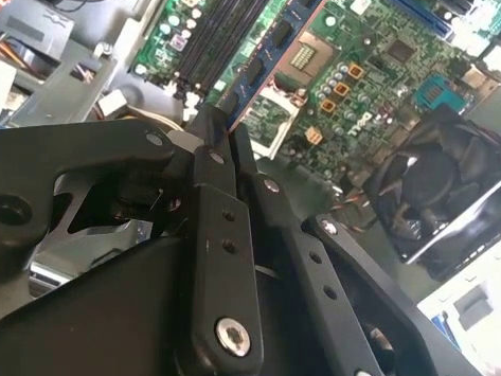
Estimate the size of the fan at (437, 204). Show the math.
Actual size ≈ 9.2 cm
Endpoints: (396, 249), (495, 143)
Size in the image = √((495 - 396)² + (249 - 143)²) = 145 px
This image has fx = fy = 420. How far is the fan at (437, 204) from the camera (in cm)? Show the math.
Depth = focal length · actual size / size in the image = 420 · 9.2 / 145 = 26.6 cm
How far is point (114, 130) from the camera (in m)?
0.101
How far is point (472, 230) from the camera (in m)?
0.259
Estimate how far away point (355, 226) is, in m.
0.358
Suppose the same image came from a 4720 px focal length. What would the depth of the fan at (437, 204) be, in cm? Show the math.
Depth = focal length · actual size / size in the image = 4720 · 9.2 / 145 = 299.5 cm
